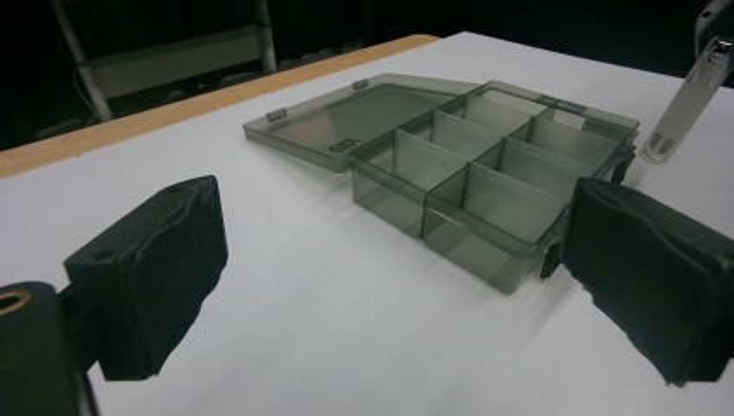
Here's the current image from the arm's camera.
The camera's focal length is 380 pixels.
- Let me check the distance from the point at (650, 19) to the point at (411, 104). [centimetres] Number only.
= 70.0
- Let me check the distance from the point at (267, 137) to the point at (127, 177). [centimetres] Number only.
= 11.5
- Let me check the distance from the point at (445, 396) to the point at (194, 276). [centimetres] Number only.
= 13.1
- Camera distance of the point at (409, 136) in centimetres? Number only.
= 27.1
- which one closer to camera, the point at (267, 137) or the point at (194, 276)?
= point at (194, 276)
